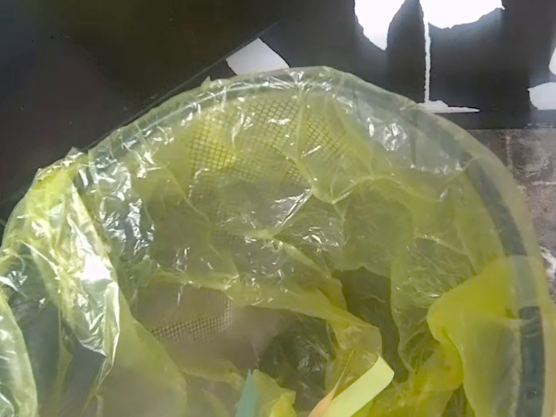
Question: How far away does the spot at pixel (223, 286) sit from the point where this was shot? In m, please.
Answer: 0.32 m

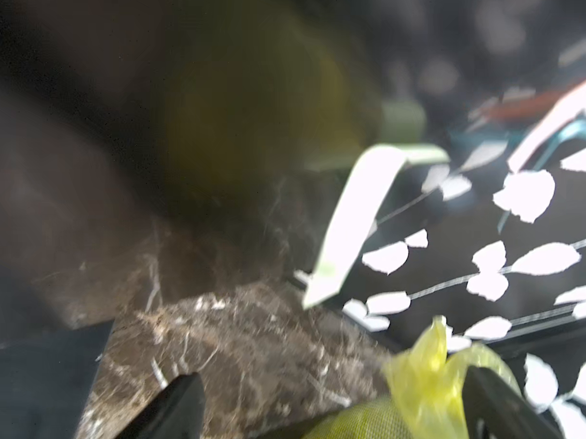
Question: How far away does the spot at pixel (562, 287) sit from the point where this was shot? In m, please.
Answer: 0.58 m

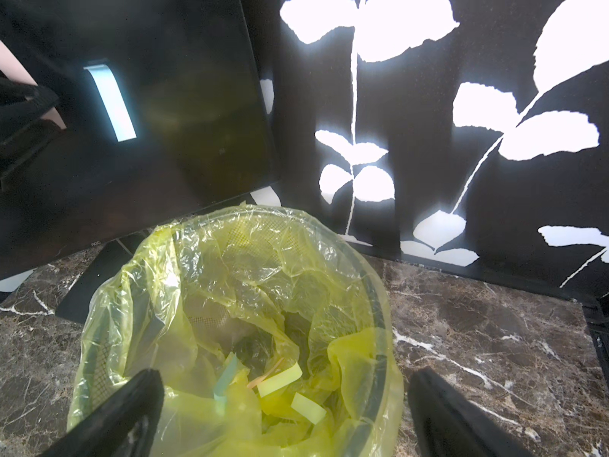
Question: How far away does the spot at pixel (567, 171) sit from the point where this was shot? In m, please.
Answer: 0.38 m

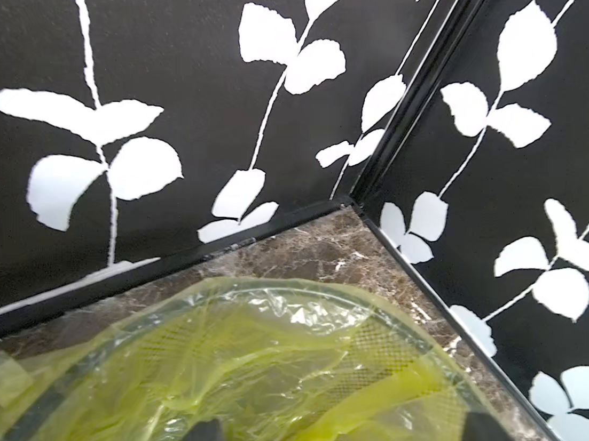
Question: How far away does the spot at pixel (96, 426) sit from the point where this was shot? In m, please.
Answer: 0.16 m

